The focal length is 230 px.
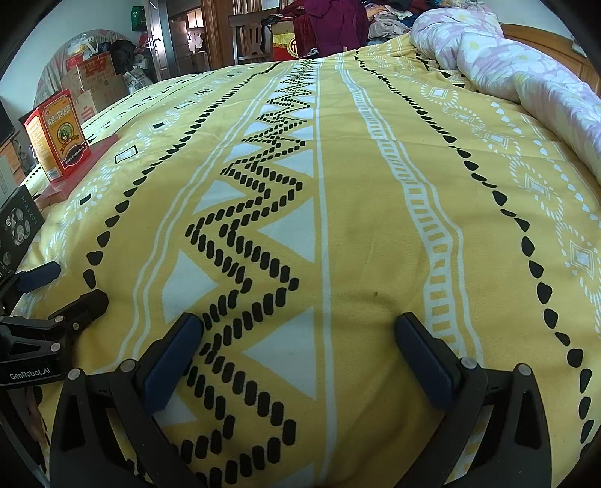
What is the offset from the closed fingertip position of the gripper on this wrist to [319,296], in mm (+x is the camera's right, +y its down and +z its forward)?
(7, -16, -31)

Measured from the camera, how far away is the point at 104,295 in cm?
10.4

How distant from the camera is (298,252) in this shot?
0.12 m

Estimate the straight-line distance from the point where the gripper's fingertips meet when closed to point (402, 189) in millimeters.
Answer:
107

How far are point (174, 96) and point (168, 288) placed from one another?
599mm

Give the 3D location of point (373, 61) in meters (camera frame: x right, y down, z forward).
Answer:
(0.310, -0.807, 0.699)

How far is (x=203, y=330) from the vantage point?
9.2 centimetres

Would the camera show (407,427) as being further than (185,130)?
No

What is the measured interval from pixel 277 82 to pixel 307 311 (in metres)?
0.51

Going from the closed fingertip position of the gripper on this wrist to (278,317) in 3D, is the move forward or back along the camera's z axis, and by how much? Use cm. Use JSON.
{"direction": "back", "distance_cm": 3.7}

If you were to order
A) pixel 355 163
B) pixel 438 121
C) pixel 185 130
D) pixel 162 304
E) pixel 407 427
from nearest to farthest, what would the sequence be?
pixel 407 427
pixel 162 304
pixel 355 163
pixel 438 121
pixel 185 130

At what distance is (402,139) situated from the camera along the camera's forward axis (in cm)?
20.0

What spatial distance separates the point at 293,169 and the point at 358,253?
0.09m

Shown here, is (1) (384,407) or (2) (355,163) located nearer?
(1) (384,407)

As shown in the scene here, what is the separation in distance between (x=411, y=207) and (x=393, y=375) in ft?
0.34

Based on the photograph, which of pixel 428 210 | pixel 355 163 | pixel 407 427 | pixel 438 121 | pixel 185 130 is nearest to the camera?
pixel 407 427

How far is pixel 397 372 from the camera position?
75 millimetres

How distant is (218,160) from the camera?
19.5cm

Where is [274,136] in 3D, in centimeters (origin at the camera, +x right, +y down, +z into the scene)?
(-2.7, -12.0, 22.1)

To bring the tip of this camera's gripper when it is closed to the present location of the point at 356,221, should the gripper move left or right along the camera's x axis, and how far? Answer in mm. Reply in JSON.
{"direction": "right", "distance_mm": 31}

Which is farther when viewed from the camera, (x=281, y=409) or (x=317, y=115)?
(x=317, y=115)

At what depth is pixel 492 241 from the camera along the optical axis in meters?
0.11

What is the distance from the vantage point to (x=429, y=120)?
23.9 cm

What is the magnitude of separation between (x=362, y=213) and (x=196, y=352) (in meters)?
0.12

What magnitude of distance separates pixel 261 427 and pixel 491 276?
0.14 metres

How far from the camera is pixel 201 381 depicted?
0.08 metres

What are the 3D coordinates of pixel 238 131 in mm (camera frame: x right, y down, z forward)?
(-73, -140, 241)
